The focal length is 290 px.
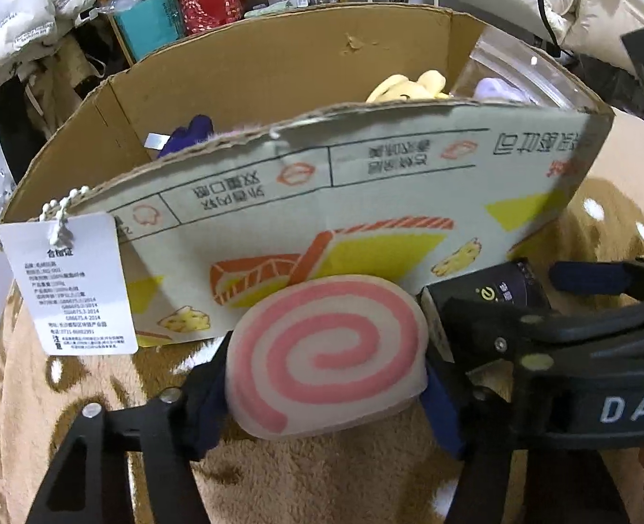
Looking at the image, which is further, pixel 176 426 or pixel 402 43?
pixel 402 43

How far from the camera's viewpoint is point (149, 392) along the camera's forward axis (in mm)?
134

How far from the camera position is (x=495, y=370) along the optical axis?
0.399ft

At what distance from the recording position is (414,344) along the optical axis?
0.092 meters

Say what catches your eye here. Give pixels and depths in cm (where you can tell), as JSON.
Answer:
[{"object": "yellow plush", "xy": [409, 87], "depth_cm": 14.5}, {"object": "white paper tag", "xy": [71, 282]}, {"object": "lilac plush", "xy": [496, 90], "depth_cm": 8.8}, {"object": "cardboard box", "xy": [378, 177], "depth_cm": 7.0}, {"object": "pink-and-white swirl roll plush", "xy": [330, 354], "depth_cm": 9.0}, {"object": "purple plush", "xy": [187, 135], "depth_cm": 14.1}]

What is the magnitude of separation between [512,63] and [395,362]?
12.4 cm

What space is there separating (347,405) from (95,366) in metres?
0.168

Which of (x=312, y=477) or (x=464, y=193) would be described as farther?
(x=312, y=477)

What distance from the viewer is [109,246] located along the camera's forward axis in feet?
0.208

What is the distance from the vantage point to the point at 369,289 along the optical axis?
10.3cm

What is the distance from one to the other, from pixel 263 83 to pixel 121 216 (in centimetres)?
14.7

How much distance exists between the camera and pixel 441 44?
0.151 meters

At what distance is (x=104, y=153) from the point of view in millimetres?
130

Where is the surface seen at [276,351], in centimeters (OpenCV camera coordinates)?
(-1.5, 2.9, 9.1)

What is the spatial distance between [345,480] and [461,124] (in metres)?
0.142

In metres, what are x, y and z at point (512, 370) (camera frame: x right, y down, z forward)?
(0.097, 0.056, 0.120)

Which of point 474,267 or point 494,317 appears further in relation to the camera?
point 474,267

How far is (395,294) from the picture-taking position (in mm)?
102
